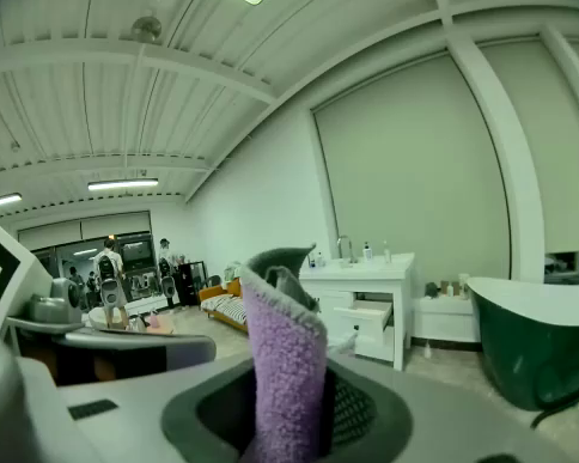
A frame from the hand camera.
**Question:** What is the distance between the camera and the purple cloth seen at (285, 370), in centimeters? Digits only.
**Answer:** 5.5

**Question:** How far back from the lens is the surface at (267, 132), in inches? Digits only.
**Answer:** 90.8

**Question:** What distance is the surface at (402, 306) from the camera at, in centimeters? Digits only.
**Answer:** 89.7

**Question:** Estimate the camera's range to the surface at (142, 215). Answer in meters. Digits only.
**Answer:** 3.829

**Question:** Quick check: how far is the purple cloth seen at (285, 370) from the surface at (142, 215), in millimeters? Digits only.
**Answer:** 5255

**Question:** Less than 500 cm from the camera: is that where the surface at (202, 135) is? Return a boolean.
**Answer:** true

